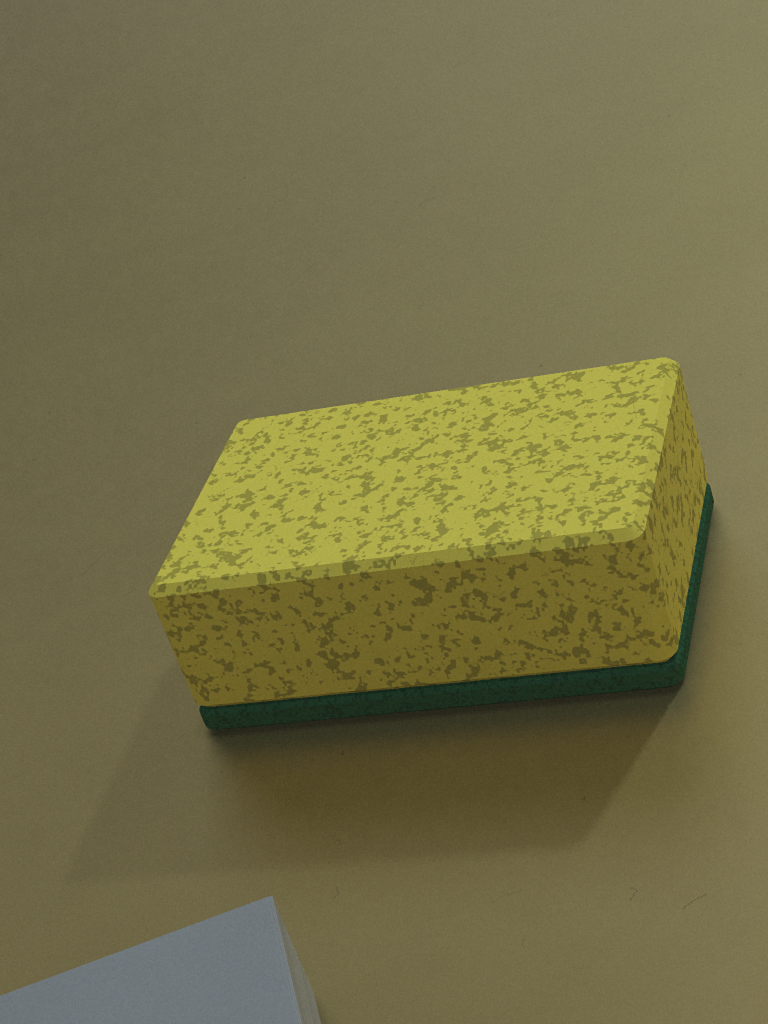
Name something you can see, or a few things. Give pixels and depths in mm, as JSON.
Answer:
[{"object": "sponge", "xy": [444, 551], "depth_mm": 432}]

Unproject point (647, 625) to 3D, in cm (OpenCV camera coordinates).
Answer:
(5.4, 2.3, 42.9)

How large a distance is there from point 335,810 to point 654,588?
0.08 metres

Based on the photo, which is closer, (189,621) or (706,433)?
(189,621)

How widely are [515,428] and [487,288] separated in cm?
17.0

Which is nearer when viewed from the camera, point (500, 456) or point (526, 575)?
point (526, 575)

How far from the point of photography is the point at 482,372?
1.915 ft

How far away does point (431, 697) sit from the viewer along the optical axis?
0.45 m

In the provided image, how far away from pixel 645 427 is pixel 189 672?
4.52 inches

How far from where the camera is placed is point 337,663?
454 mm

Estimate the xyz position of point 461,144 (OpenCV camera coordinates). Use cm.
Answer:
(2.7, -13.0, 73.5)

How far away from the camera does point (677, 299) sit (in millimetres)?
586

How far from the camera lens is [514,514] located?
0.44 meters

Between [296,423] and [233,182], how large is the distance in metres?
0.29

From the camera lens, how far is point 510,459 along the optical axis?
0.46 m

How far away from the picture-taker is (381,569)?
0.44 meters

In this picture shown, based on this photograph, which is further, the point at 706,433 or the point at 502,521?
the point at 706,433

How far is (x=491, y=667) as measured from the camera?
1.458ft
